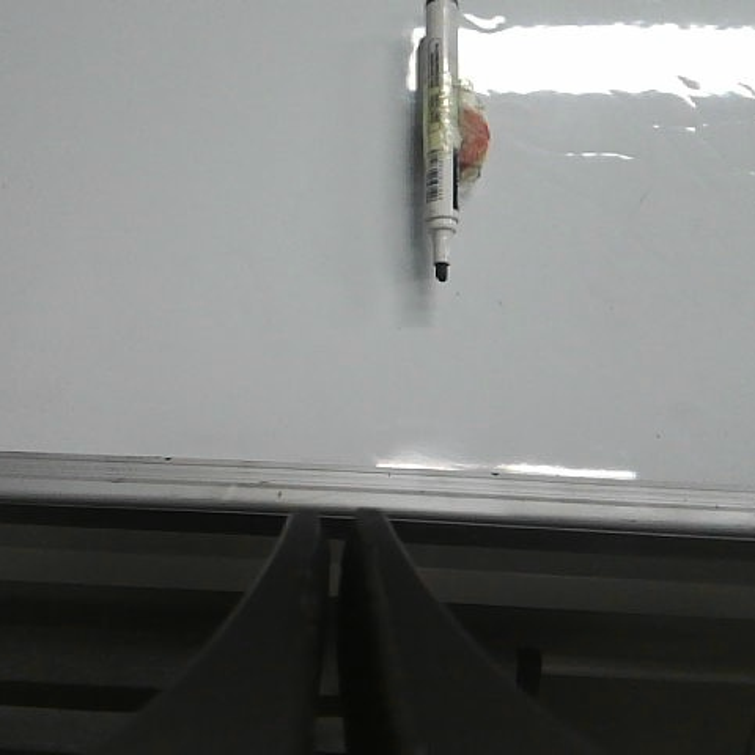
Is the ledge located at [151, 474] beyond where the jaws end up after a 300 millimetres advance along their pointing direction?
no
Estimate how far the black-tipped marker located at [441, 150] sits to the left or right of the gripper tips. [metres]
0.047 metres to the right
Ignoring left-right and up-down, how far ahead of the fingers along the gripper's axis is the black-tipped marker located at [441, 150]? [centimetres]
about 24.2 centimetres
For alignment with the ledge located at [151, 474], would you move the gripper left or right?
left
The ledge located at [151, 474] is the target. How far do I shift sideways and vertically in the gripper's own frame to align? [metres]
0.074 metres to the left, then 0.089 metres down
